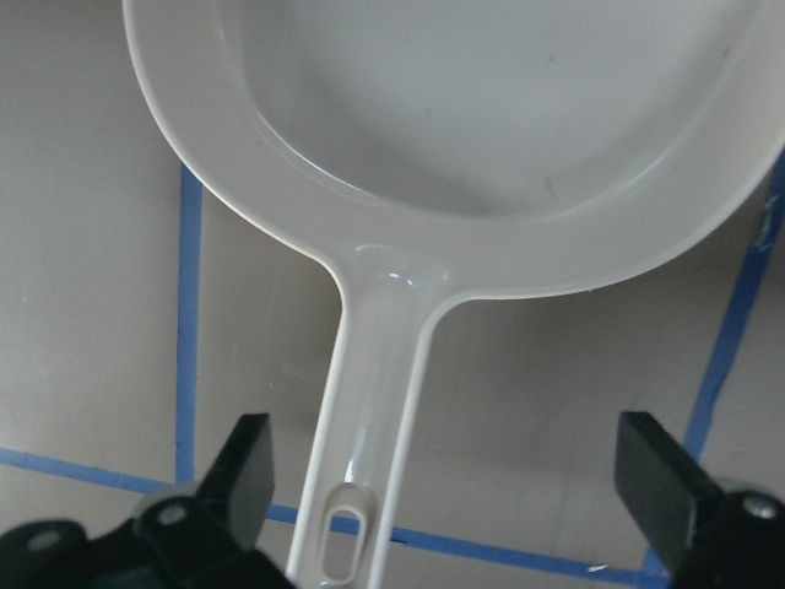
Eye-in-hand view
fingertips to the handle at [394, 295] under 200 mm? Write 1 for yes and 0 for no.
1
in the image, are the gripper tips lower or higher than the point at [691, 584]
higher
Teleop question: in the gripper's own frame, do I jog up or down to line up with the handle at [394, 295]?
up
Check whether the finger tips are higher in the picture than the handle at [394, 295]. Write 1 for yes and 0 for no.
0
